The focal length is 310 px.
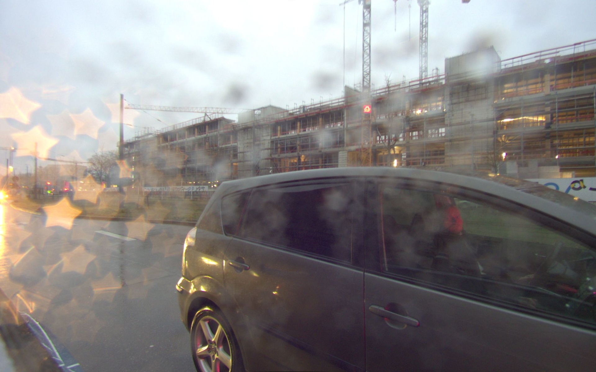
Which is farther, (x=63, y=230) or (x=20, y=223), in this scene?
(x=20, y=223)

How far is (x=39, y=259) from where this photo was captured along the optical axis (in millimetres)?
6672

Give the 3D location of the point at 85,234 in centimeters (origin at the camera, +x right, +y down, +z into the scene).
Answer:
(-687, 160, 1022)

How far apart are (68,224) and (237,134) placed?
6381 centimetres

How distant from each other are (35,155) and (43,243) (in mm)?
59353

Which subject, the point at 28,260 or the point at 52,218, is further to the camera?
the point at 52,218

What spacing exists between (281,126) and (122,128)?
1621 inches

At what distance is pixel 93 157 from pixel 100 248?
26288 millimetres

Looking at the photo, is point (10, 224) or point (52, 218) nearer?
point (10, 224)

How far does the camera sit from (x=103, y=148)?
1195 inches

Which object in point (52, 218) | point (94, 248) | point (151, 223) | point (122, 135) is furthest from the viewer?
point (122, 135)

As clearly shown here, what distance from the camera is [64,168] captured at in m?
36.5

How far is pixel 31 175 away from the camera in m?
57.3

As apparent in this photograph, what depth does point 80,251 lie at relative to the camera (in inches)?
292

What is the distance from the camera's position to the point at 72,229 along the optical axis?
38.4 ft

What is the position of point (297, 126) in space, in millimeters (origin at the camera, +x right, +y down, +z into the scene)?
(863, -11161, 60610)

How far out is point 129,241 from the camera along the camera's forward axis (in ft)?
29.0

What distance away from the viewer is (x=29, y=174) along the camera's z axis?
5697cm

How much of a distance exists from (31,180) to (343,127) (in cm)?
5789

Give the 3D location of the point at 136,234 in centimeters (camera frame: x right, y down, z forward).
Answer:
(-507, 155, 1000)

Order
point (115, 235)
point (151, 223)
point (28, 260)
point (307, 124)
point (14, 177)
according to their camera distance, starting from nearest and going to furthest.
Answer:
point (28, 260) → point (115, 235) → point (151, 223) → point (14, 177) → point (307, 124)

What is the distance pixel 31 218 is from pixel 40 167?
43.9 meters

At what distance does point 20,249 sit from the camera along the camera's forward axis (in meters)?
7.82
